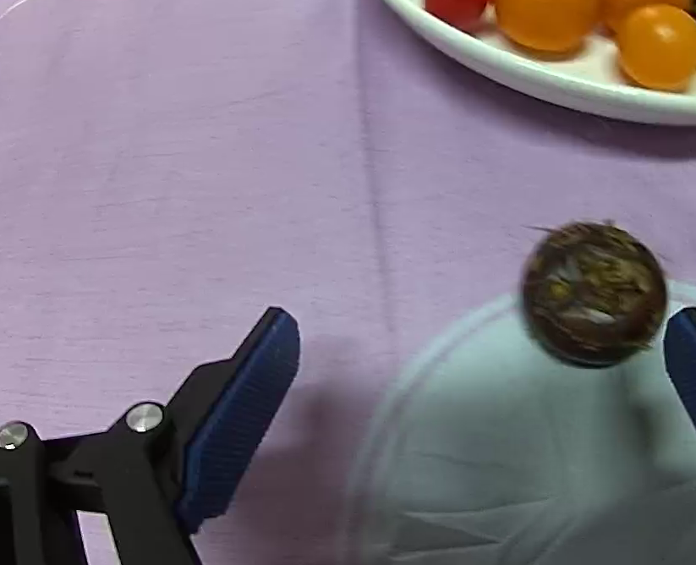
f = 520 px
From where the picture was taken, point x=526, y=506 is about 12 centimeters away.
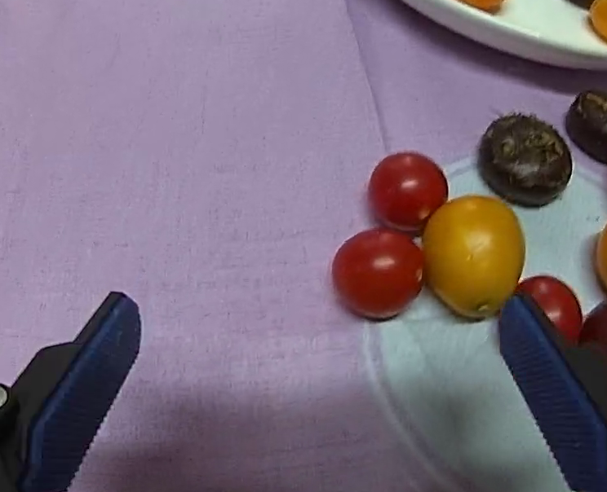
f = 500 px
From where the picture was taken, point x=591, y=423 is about 7 centimeters away.
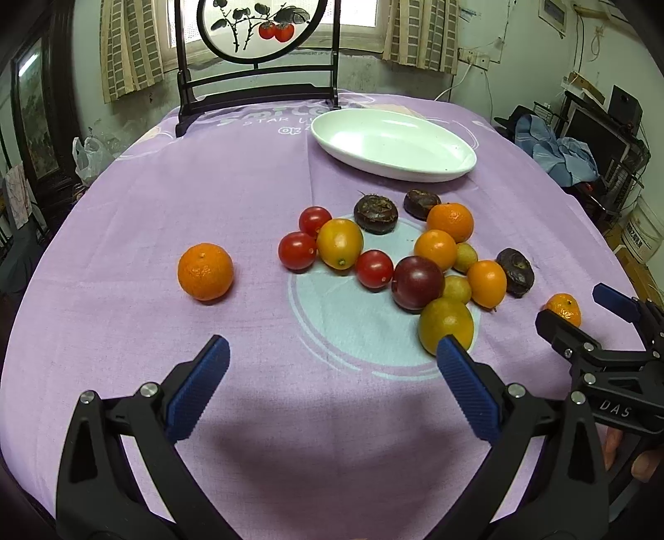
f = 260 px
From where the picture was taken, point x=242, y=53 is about 38 centimeters away.
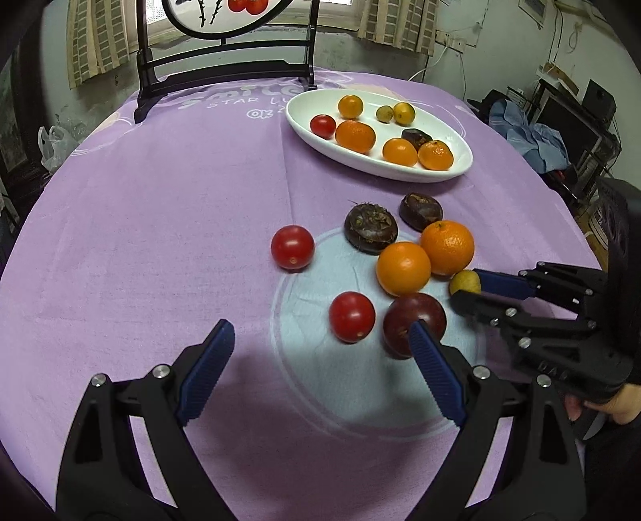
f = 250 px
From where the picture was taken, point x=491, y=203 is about 25 centimeters away.
